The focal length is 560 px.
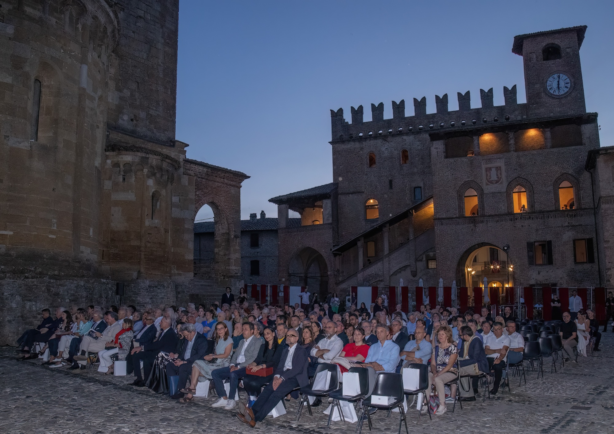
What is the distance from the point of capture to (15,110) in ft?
52.6

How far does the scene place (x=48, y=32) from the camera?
1681 centimetres

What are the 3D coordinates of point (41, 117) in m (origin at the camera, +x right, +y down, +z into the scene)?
(-8.03, -3.00, 16.91)

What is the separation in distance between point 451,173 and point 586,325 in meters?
18.7

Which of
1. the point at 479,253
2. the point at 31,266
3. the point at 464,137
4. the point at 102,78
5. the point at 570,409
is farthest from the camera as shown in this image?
the point at 479,253

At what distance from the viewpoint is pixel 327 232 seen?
4050cm

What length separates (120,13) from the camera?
73.5 feet

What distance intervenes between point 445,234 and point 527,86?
12758mm

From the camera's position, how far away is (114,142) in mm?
21031

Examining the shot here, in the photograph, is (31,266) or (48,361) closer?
(48,361)

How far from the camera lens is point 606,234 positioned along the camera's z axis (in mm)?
27750

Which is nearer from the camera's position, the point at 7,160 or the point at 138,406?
the point at 138,406

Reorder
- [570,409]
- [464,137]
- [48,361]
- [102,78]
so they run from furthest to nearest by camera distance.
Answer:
[464,137] > [102,78] > [48,361] > [570,409]

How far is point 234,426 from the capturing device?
7.47 meters

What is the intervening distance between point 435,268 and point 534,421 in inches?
1070

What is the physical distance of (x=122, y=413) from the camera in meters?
8.01

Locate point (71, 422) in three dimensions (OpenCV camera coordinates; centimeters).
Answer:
(-313, 273, 743)

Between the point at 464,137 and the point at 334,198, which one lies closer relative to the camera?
the point at 464,137

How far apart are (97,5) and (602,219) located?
81.2 ft

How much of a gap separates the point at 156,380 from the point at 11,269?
767 cm

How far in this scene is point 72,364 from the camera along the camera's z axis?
12.3 m

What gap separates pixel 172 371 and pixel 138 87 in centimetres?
1615

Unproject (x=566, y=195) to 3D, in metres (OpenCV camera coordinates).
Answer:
(14.65, -1.20, 31.52)
